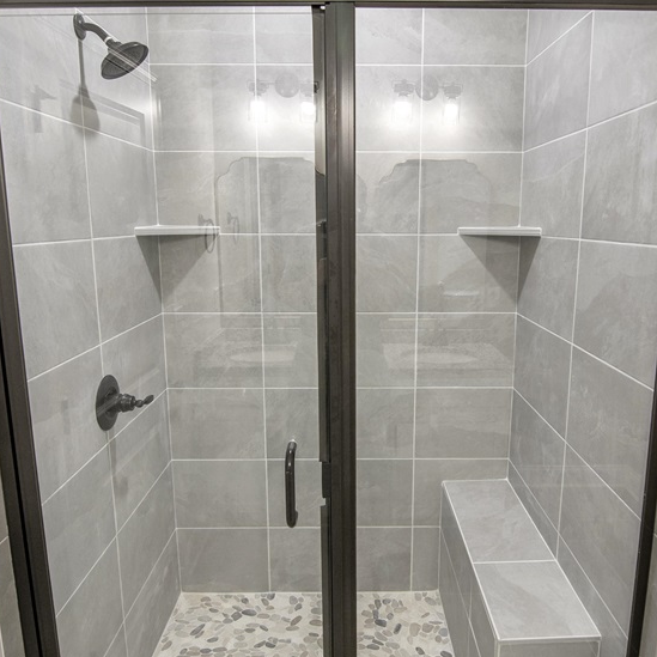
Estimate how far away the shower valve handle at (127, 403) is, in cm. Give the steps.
Opposite edges: (95, 399), (154, 399)
Physical size ≈ 17.7 cm
Size in pixels = 154 − 95 = 59 px
Focal length ≈ 510 px
Distance = focal length × physical size ÷ size in pixels = 510 × 17.7 ÷ 59 = 153.0 cm
